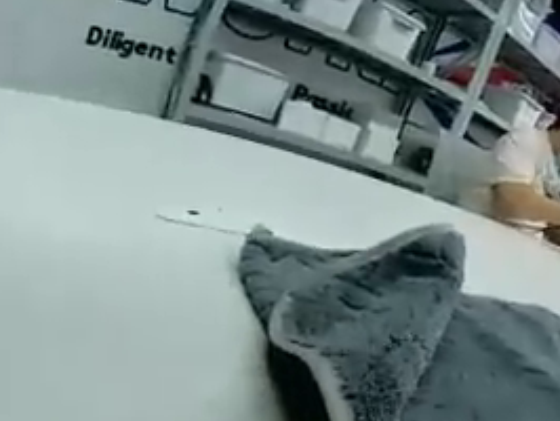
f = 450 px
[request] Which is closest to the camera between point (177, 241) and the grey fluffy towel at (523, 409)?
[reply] The grey fluffy towel at (523, 409)
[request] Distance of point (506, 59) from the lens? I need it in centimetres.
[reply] 296.6 centimetres
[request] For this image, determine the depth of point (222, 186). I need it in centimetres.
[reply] 48.6 centimetres
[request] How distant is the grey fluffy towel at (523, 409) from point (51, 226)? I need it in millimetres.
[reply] 292 millimetres
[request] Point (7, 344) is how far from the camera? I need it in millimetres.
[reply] 144 millimetres
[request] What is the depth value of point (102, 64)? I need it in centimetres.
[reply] 228.0 centimetres
